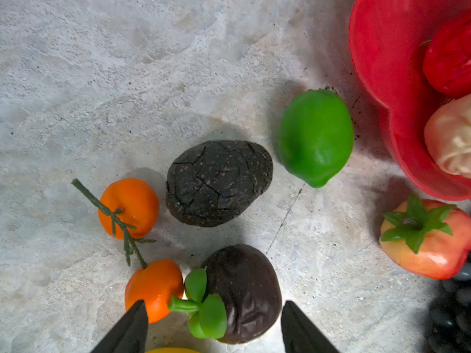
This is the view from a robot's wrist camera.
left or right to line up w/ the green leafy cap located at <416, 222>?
right

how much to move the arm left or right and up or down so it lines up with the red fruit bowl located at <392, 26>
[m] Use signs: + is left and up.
-0.168, 0.129

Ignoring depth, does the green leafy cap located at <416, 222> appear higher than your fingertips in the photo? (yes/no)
yes

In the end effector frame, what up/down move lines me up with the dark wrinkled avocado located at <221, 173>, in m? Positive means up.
0.041

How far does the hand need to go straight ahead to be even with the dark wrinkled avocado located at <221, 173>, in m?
0.053

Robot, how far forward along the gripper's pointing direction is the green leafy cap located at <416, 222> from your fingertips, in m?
0.069

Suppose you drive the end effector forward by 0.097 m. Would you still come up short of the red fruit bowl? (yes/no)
yes

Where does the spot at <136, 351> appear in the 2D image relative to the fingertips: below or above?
below

